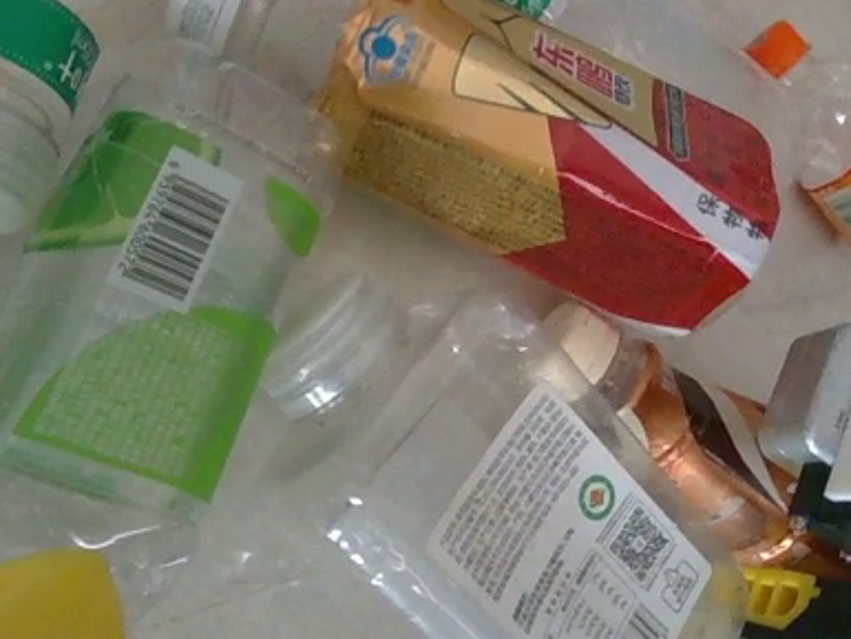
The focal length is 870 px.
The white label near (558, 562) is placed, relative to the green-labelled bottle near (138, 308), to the right in this shot.
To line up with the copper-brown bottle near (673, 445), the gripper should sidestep right.
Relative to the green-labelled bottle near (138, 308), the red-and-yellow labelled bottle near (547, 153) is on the right in the image.
